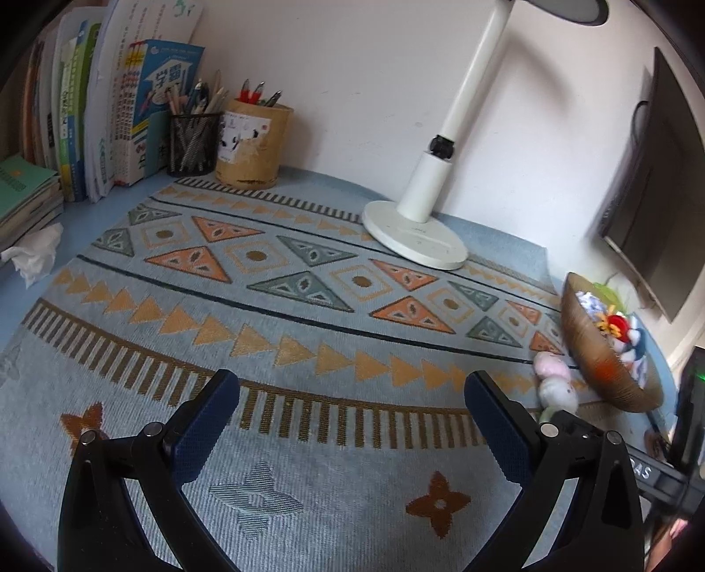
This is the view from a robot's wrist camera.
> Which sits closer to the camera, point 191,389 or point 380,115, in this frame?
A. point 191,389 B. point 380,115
A
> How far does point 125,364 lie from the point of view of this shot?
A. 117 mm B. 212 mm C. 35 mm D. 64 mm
A
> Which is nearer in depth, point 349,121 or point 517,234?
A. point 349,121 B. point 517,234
A
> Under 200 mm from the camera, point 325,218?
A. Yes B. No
B
